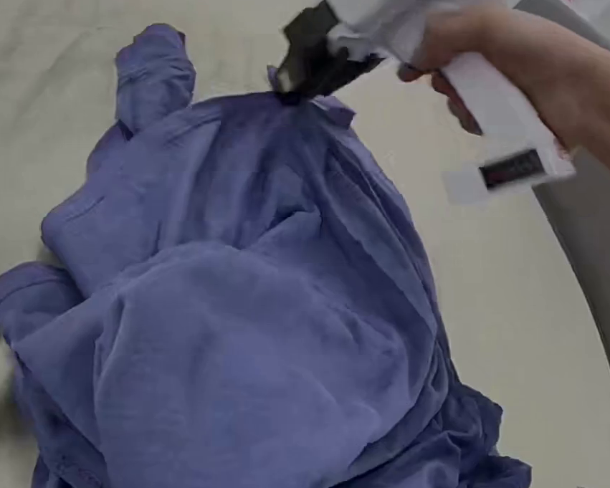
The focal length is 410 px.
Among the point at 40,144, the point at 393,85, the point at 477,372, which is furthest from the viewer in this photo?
the point at 393,85

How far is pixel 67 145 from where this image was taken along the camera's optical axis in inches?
8.59

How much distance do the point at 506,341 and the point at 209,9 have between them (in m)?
0.522

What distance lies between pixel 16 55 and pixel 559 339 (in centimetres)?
74.8

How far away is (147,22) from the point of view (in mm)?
368

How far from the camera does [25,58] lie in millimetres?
246

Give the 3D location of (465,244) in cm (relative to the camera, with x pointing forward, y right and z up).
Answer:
(47.6, 19.2, 0.8)

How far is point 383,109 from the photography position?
22.61 inches

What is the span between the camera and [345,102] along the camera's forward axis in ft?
1.645

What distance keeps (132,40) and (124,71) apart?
0.077 meters

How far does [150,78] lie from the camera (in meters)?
0.278

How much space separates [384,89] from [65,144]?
1.785 ft

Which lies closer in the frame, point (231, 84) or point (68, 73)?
point (68, 73)

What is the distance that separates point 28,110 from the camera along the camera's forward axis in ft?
0.714

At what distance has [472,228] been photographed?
523mm

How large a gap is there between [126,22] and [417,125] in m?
0.441

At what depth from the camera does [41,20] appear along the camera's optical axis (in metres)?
0.286

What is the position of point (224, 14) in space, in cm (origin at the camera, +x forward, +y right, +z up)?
(48.6, -8.4, 30.5)

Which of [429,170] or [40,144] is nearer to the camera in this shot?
[40,144]

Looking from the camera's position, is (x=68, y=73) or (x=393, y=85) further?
(x=393, y=85)

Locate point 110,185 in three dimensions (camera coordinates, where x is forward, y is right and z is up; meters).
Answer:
(0.203, -0.102, 0.036)

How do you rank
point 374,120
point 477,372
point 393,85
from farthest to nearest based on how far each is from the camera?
point 393,85 → point 374,120 → point 477,372

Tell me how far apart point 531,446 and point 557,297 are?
40.2 centimetres
